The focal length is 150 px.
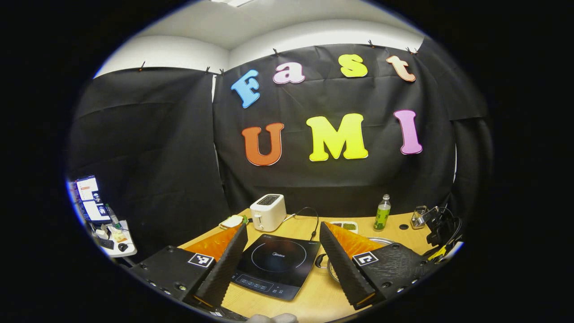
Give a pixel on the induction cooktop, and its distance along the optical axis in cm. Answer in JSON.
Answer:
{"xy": [273, 264], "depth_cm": 35.5}

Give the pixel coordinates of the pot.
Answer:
[332,272]

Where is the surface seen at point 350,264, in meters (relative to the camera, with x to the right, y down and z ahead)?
(0.040, 0.071, 0.062)

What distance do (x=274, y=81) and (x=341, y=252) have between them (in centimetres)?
101.9

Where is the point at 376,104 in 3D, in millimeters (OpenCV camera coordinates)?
(520, -387, 629)

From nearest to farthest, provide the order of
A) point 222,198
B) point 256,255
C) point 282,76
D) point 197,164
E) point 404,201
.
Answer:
1. point 256,255
2. point 404,201
3. point 282,76
4. point 197,164
5. point 222,198

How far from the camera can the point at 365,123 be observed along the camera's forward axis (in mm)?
675

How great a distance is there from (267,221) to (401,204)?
794 millimetres

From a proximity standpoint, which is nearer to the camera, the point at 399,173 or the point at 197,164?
the point at 399,173

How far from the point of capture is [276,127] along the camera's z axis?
2.776ft

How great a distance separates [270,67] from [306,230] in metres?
1.18

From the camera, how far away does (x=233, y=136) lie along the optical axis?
3.140 feet

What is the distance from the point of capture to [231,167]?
985mm

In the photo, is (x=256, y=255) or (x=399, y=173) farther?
(x=399, y=173)

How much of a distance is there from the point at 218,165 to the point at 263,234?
0.72 metres

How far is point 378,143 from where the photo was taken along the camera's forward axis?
0.66 meters

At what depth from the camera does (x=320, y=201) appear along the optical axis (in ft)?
2.63

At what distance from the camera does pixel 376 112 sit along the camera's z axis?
0.64 meters

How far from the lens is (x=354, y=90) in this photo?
2.168 feet

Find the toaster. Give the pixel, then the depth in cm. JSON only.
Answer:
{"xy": [268, 212], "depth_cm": 60.9}
